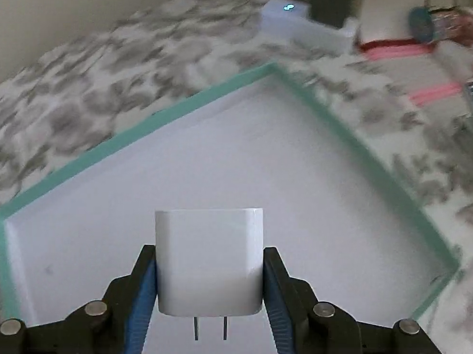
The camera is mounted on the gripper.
Question: Looking at the white block at (x=207, y=252), how wide is it?
Answer: Approx. 3.8cm

Question: i need the depth for the white block at (x=207, y=252)
Answer: Approx. 10.2cm

